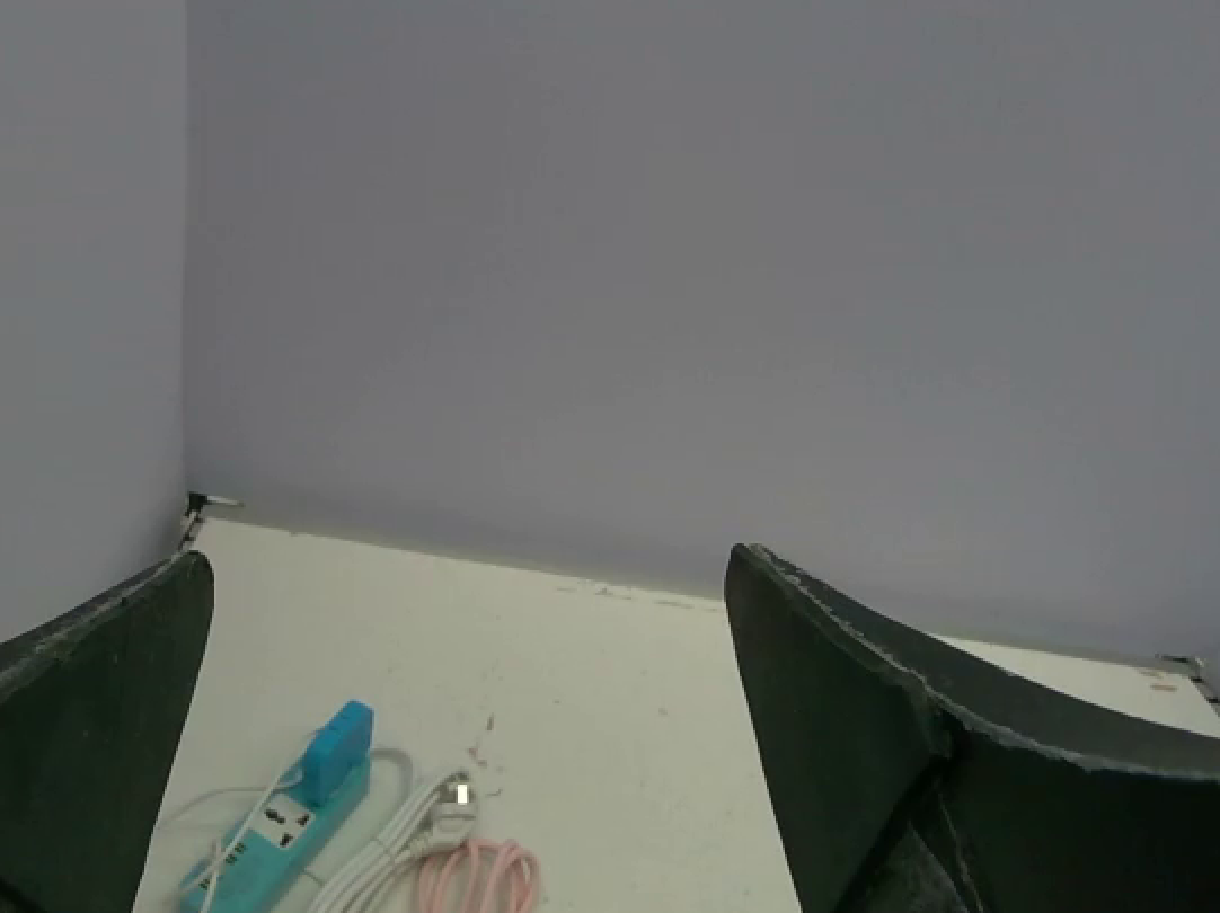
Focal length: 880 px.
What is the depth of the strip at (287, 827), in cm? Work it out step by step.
Real size ≈ 5.8 cm
Endpoints: (256, 802), (319, 854)
Size in pixels = √((319 − 256)² + (854 − 802)²) = 82 px
Depth = focal length × real size / size in pixels = 880 × 5.8 / 82 = 62.2 cm
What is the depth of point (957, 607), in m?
0.981
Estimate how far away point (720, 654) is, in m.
0.876
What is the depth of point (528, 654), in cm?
83.1
